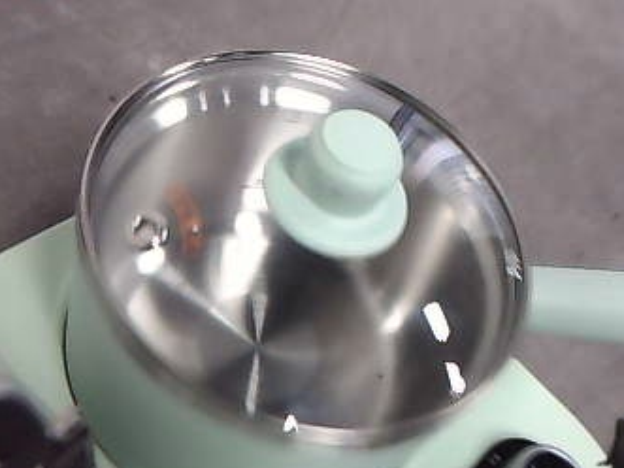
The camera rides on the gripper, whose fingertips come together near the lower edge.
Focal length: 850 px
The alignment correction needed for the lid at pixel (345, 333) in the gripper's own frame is 0.5 centimeters left and 5.4 centimeters down.
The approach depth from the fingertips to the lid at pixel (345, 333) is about 14.3 centimeters.
